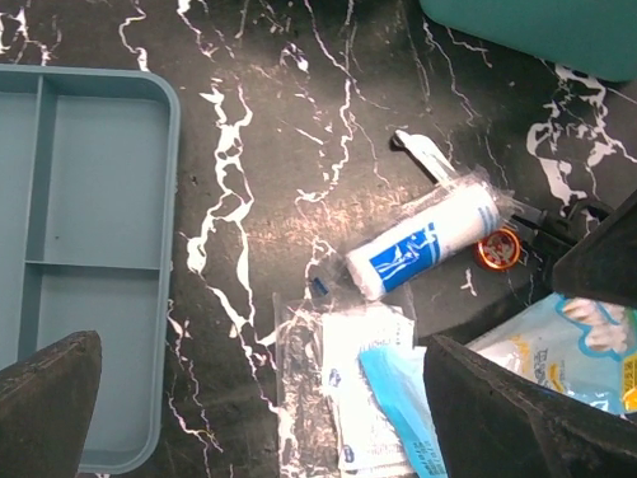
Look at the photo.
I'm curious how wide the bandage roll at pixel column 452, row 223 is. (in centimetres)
2.9 centimetres.

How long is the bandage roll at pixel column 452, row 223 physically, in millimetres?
91 millimetres.

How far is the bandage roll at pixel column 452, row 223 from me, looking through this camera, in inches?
11.4 inches.

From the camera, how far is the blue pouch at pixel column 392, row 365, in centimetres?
28.7 centimetres.

